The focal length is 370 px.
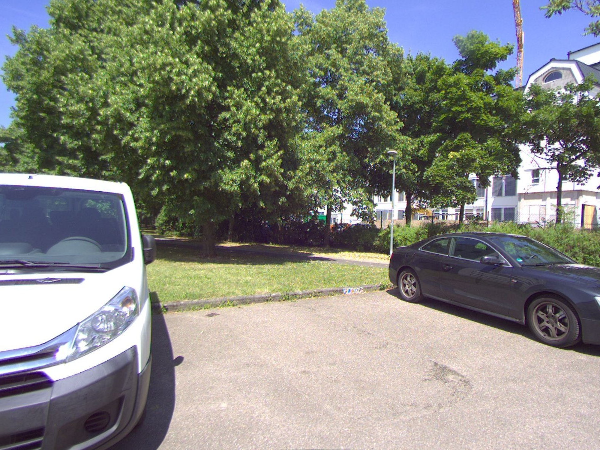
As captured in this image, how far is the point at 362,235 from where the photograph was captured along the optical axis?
748 inches

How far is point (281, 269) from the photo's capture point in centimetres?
1043

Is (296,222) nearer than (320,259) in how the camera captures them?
No

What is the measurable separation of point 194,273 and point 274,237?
15.7 metres

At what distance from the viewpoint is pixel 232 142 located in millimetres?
11832

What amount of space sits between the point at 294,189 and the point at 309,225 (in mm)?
10773

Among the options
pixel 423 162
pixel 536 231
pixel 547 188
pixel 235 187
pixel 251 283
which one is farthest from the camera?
pixel 547 188

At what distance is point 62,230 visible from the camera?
3893mm

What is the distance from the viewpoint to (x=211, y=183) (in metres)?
11.7

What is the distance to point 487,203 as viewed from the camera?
5176 cm

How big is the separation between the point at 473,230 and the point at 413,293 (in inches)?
391

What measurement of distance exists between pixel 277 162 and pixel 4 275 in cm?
908

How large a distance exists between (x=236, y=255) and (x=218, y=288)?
25.3ft

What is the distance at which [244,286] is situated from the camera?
7582 millimetres

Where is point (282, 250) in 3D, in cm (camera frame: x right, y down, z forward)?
(-79, 115, 1718)

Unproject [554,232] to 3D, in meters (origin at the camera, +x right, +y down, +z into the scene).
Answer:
(9.06, 0.24, 12.68)

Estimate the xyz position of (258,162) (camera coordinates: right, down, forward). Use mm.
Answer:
(-1273, -1842, 11413)

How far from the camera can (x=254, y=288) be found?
737 centimetres

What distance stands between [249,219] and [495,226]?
50.7 ft

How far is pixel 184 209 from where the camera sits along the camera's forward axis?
12101 millimetres

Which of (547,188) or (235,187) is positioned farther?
(547,188)

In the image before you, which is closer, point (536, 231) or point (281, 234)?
point (536, 231)

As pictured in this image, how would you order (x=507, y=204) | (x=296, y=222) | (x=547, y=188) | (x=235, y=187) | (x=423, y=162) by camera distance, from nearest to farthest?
(x=235, y=187)
(x=423, y=162)
(x=296, y=222)
(x=547, y=188)
(x=507, y=204)
